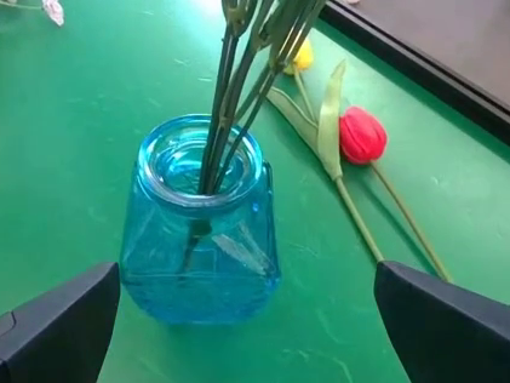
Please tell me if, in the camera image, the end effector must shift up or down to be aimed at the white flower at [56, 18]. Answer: up
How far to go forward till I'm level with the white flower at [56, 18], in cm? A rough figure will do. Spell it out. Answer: thirty-five centimetres
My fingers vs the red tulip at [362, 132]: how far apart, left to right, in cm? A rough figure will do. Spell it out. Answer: right: ten centimetres
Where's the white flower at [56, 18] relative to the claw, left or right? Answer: left
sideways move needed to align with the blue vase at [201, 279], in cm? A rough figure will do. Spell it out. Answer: left: two centimetres
